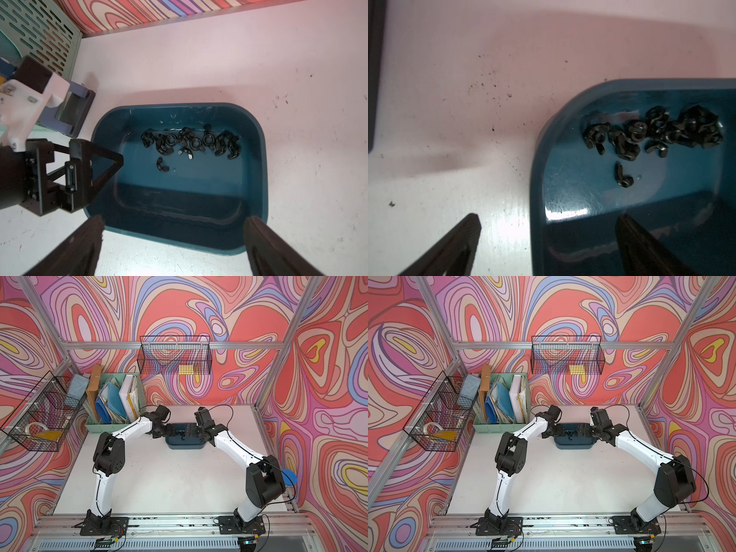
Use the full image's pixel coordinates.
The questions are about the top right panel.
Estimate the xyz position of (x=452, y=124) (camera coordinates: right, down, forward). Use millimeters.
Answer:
(-76, -10, 116)

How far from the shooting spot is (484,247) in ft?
0.450

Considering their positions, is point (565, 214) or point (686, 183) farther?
point (686, 183)

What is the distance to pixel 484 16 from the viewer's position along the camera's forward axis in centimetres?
11.1

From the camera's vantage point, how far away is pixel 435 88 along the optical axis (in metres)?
0.109

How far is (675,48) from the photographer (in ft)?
0.524

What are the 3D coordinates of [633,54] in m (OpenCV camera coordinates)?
(0.077, -0.075, 0.148)

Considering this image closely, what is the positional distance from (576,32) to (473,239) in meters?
0.161

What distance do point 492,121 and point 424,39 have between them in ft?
0.225

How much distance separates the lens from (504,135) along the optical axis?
127 millimetres

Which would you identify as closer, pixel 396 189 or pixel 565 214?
pixel 396 189

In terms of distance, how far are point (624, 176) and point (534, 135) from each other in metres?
0.103

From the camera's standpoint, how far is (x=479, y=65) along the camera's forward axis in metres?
0.115

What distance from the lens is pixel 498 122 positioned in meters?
0.124

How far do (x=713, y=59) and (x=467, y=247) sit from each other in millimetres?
279

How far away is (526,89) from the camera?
0.414 feet
